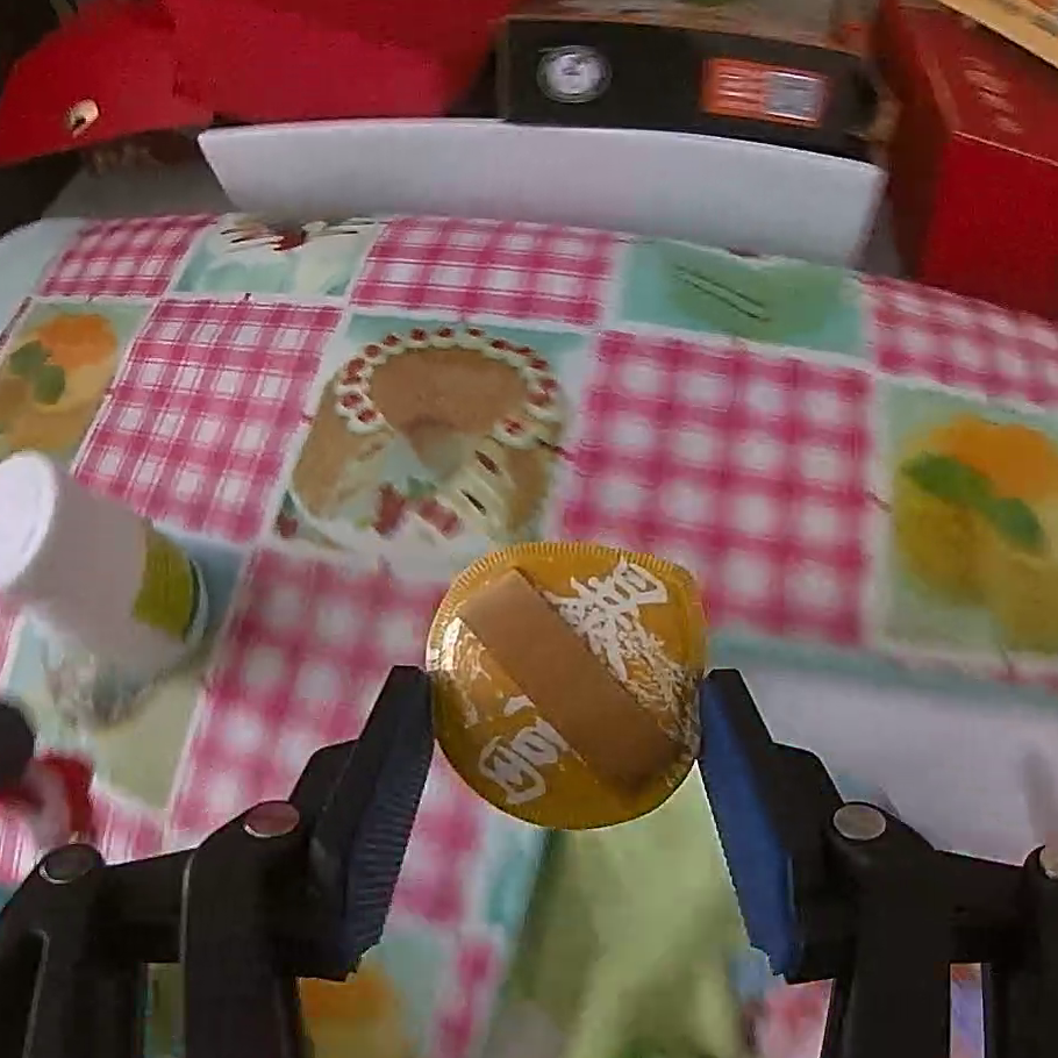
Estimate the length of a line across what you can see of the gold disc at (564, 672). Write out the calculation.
Actual size ≈ 4.9 cm
Opposite edges: (552, 829), (574, 544)
Size in the image = √((574 - 552)² + (829 - 544)²) = 286 px
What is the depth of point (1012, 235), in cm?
33.2
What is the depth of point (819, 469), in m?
0.27
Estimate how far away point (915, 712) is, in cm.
22.4
